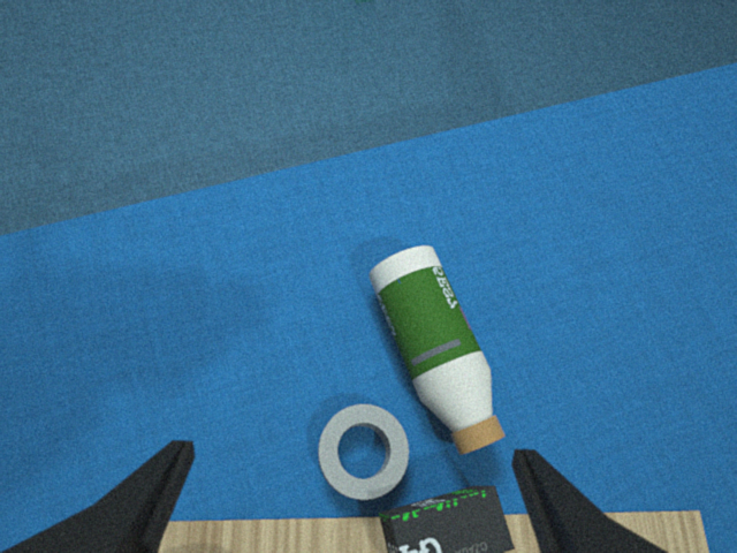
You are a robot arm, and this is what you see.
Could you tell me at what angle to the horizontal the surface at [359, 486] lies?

Approx. 0 deg.

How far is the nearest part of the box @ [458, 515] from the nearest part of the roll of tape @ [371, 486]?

Approx. 0.009 meters.

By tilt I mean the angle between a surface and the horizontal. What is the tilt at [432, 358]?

Approx. 35 deg.

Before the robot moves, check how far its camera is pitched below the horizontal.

Approx. 67 deg.

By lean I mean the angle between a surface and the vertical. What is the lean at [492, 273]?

Approx. 90 deg.

